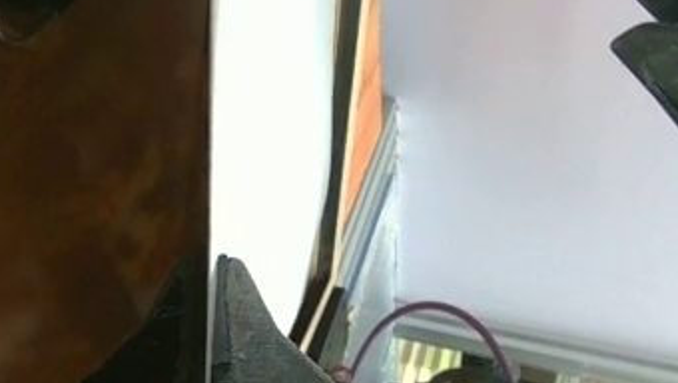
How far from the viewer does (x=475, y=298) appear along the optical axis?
36.93 inches

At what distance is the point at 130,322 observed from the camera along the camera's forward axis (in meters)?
0.318

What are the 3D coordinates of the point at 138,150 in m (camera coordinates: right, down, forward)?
(-0.072, -0.014, 0.299)

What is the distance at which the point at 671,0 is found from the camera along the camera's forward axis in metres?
0.399

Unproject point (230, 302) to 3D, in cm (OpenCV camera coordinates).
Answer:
(-1.5, 1.5, 11.5)

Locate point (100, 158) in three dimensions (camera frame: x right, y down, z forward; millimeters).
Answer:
(-78, -11, 273)

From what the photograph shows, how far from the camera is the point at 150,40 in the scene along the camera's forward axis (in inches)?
11.58

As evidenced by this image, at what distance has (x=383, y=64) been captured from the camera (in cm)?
76.6

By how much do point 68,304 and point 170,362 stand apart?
0.189 m

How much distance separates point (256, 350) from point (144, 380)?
0.015m

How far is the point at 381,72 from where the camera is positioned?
71.1cm

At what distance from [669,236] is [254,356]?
0.786 m

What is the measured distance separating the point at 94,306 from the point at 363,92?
15.27 inches

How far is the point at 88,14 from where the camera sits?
25.1 cm

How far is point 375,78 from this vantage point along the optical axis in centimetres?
67.5

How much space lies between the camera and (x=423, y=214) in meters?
0.877
